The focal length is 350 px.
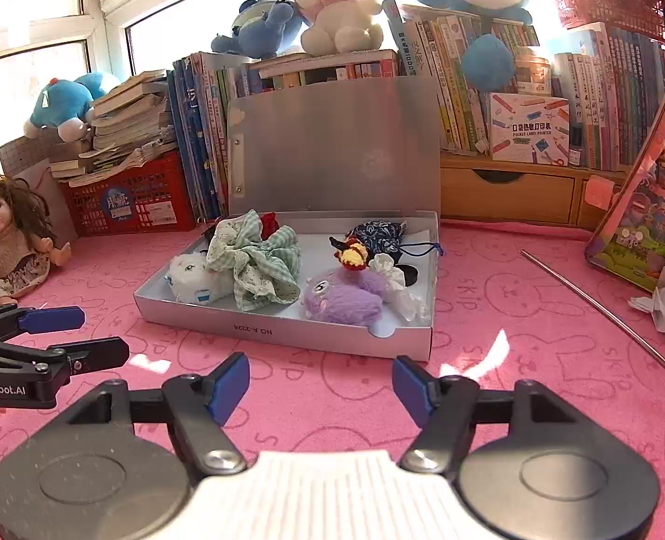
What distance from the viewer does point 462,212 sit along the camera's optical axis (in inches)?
18.07

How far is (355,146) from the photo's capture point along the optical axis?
1.460 feet

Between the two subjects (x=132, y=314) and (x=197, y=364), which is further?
(x=132, y=314)

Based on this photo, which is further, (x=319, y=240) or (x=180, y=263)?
(x=319, y=240)

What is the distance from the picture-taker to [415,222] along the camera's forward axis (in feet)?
1.41

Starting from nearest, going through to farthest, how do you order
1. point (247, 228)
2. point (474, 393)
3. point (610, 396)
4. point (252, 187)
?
1. point (474, 393)
2. point (610, 396)
3. point (247, 228)
4. point (252, 187)

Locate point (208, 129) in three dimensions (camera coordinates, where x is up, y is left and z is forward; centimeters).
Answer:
(22.6, 19.6, 49.7)

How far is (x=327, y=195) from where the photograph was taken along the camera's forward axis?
47.3cm

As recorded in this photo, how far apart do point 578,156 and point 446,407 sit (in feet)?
1.53

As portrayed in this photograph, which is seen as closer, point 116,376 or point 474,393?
point 474,393

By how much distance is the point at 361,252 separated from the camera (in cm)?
30.8

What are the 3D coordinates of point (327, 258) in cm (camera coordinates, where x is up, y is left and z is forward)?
(1.3, 0.6, 41.0)

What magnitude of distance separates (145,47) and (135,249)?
0.58m

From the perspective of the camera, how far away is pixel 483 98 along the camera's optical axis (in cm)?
43.0

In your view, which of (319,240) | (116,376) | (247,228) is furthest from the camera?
(319,240)

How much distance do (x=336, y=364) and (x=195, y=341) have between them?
0.14m

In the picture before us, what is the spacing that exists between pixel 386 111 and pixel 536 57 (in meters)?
0.23

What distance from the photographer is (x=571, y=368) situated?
0.22m

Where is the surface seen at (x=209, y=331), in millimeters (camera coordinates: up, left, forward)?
(-58, 116, 308)

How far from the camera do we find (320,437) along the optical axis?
0.680 feet

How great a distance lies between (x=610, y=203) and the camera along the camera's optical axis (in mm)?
315

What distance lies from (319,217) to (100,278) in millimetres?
348

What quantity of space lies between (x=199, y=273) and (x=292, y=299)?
0.328 feet
